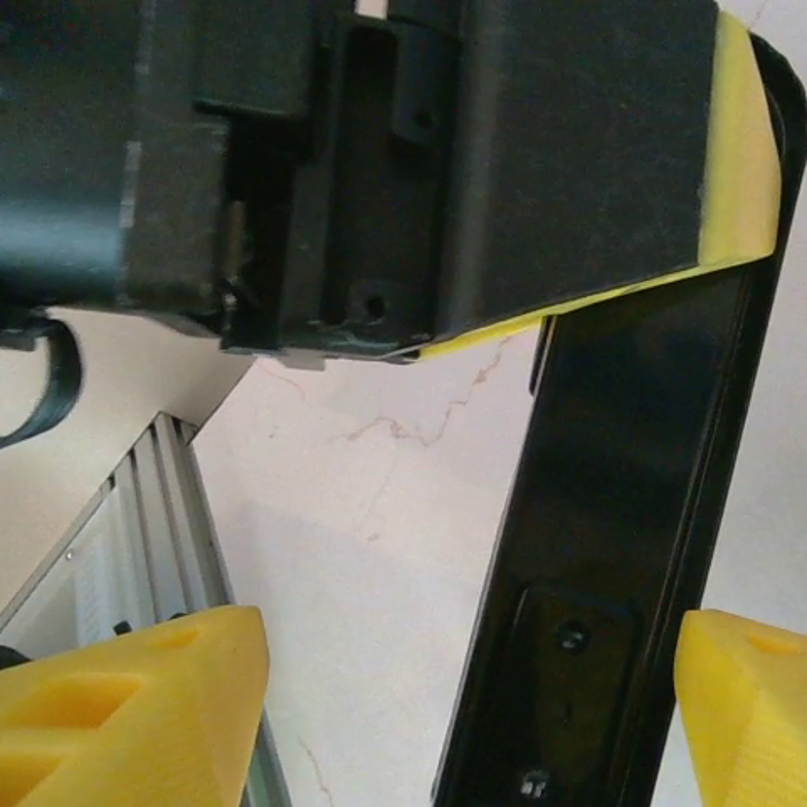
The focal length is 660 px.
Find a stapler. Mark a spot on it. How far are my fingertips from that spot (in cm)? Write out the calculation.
Where the fingertips would meet: at (471, 639), depth ≈ 9.4 cm
Stapler: at (634, 454), depth ≈ 10.2 cm
Ahead = object depth − fingertip depth = 10.2 − 9.4 = 0.8 cm
Right of the fingertips ≈ 2.5 cm
Down from the fingertips ≈ -2.6 cm
Distance = √(ahead² + right² + down²) = √(0.8² + 2.5² + (-2.6)²) = 3.7 cm
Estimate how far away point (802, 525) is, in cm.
20.8
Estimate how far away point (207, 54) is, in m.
0.07
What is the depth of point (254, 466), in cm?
42.8
